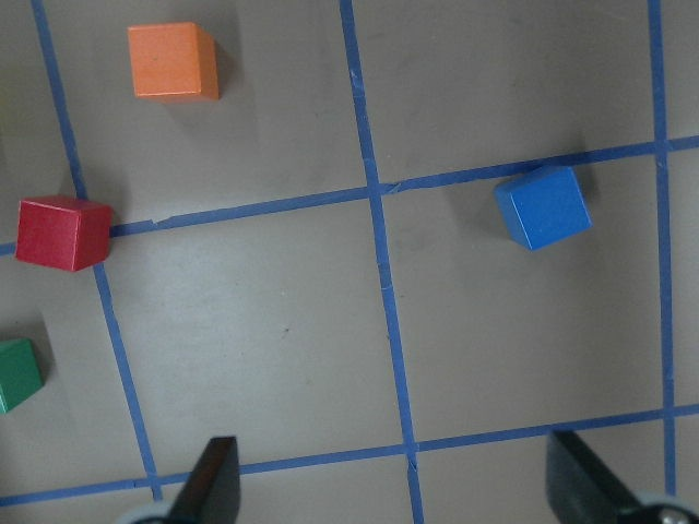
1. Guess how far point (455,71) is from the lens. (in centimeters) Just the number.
40.7
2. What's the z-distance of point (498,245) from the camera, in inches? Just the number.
17.1
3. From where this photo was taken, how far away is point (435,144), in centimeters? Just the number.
41.9
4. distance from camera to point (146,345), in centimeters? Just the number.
45.7
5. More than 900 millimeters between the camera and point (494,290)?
No.
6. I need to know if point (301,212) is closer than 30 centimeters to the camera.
No.
